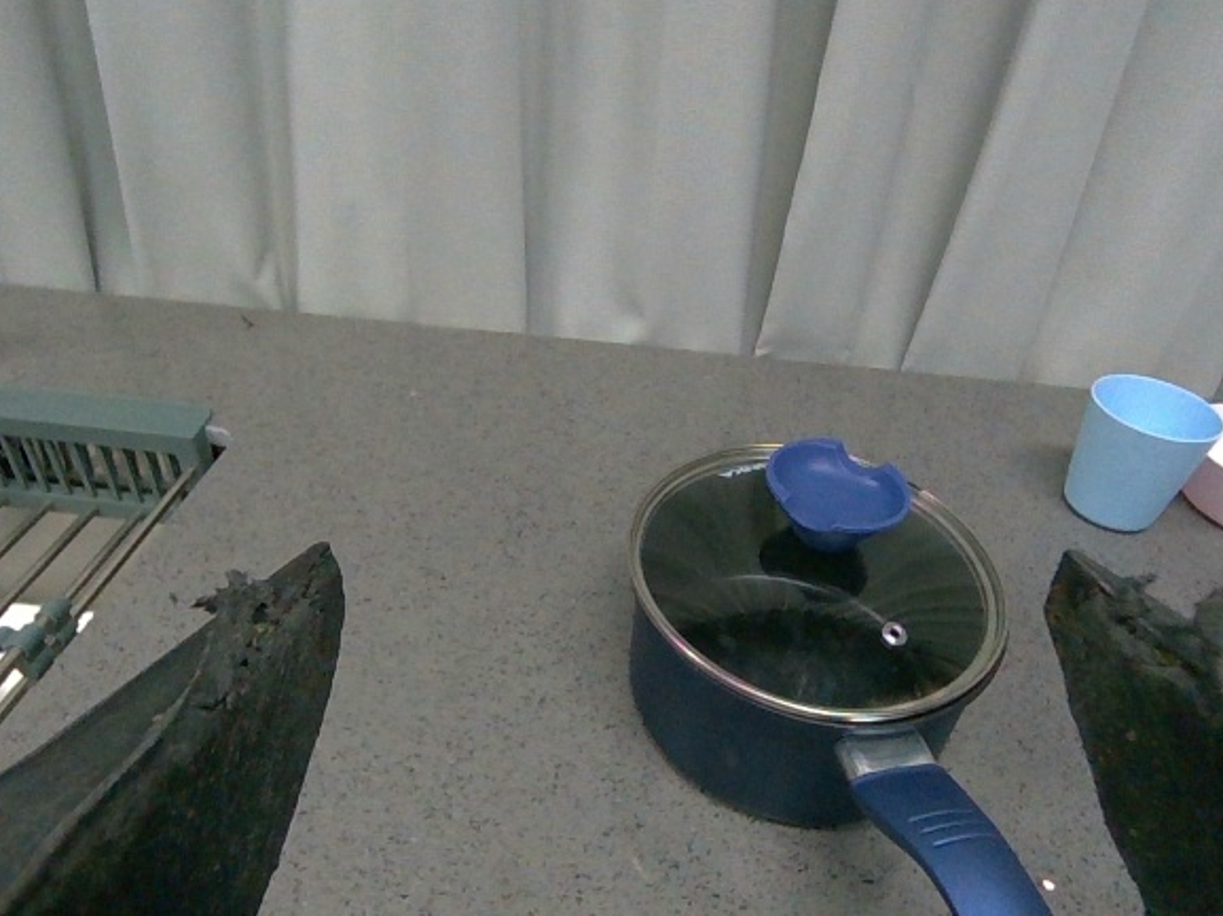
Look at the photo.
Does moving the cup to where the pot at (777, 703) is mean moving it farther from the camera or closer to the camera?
Closer.
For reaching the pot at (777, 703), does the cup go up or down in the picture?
Down.
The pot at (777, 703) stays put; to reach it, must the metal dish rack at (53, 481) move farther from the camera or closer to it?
Closer.
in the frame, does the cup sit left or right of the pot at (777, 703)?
Right.
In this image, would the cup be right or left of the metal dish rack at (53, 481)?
Right.
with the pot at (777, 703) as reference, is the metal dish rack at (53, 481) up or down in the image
Up.
